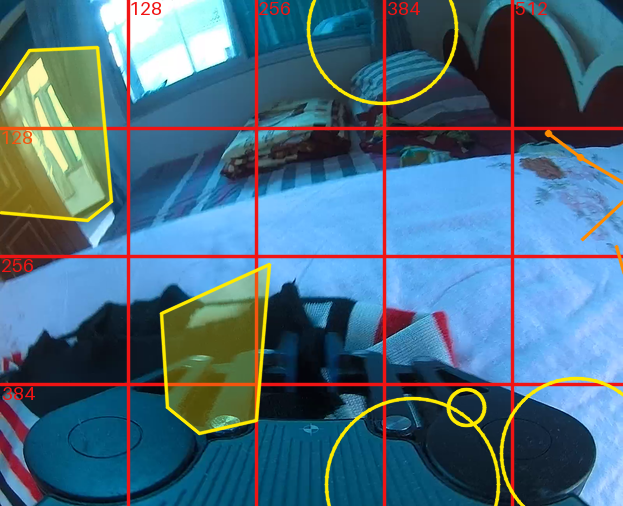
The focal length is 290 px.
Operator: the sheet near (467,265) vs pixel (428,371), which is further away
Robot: The sheet near (467,265).
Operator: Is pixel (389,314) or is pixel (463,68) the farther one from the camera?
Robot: Pixel (463,68).
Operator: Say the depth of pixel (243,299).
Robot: Roughly 21.5 cm.
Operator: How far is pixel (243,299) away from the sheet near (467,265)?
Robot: Roughly 17.1 cm.
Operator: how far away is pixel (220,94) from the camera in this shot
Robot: Roughly 142.0 cm.
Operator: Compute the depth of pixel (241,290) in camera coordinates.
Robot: Roughly 23.7 cm.
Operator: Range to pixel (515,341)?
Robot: Roughly 14.4 cm.
